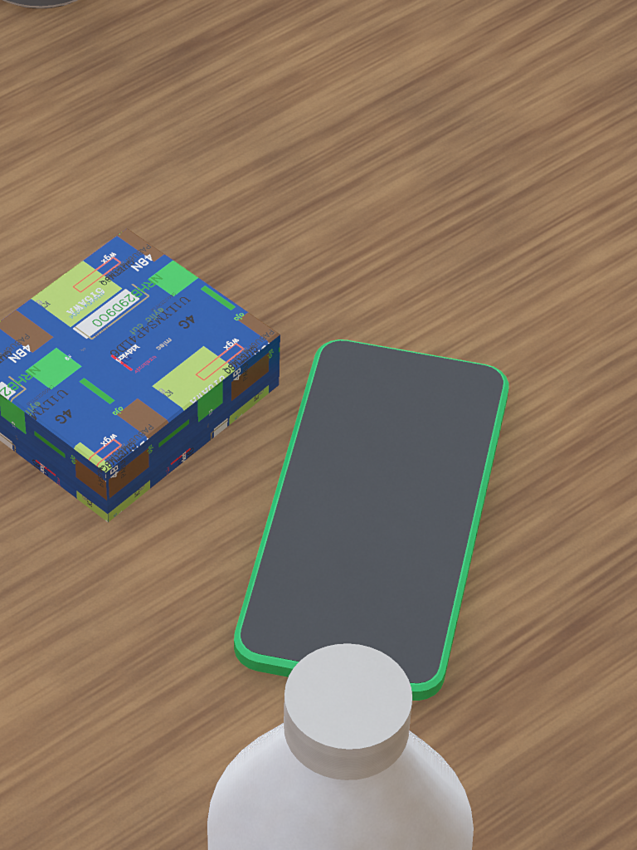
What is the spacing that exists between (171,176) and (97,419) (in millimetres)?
146

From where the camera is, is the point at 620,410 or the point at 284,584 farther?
the point at 620,410

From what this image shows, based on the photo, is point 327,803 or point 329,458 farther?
point 329,458

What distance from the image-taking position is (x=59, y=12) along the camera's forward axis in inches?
42.51

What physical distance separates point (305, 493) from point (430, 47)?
0.235m

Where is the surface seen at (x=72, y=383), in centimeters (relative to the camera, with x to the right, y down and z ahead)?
(-8.2, -1.4, 91.8)

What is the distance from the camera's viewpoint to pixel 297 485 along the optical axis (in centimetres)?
91.7

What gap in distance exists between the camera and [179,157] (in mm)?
1029

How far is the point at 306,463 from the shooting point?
92.4 cm

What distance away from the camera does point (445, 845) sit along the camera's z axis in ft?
2.219

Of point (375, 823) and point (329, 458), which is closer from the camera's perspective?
point (375, 823)

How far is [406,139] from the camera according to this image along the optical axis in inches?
40.87

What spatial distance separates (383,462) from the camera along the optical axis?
36.41 inches

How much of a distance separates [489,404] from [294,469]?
7.3 centimetres

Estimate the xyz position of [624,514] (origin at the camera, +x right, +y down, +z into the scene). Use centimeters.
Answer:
(10.2, 3.0, 92.4)

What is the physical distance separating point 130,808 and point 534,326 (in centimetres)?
24.3

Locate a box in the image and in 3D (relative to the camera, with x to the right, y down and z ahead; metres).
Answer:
(127, 373), at (-0.064, -0.017, 0.922)

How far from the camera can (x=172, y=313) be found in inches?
37.00
